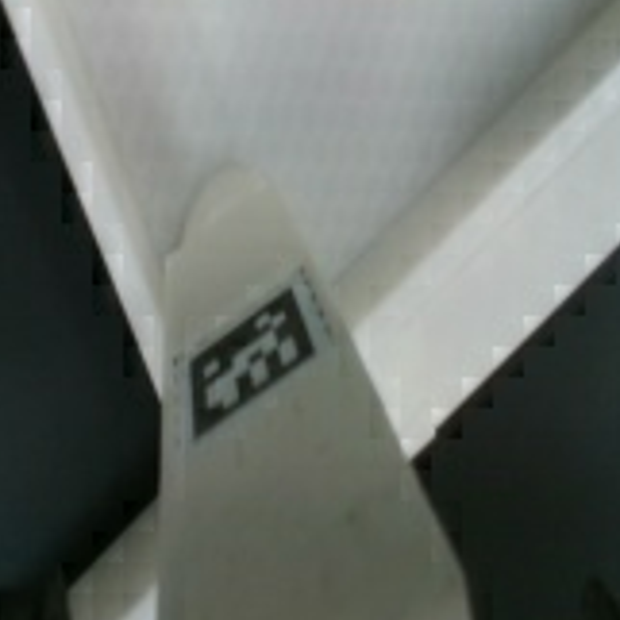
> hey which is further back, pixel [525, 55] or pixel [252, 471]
pixel [525, 55]
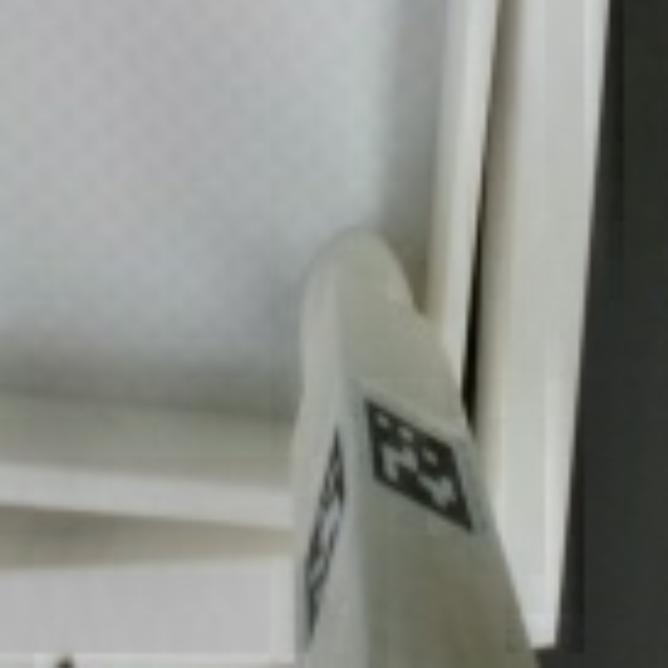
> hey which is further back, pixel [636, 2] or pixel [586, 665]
pixel [586, 665]
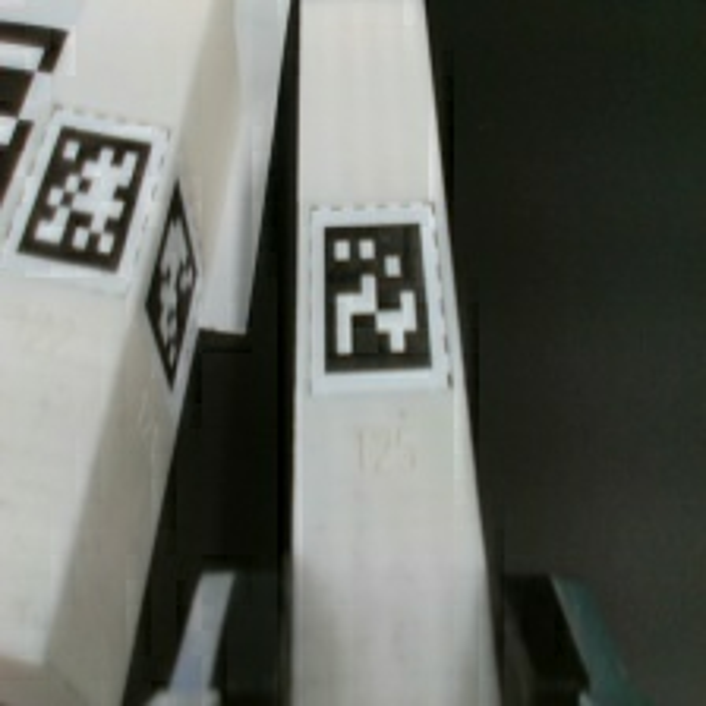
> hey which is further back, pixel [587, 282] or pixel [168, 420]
pixel [587, 282]
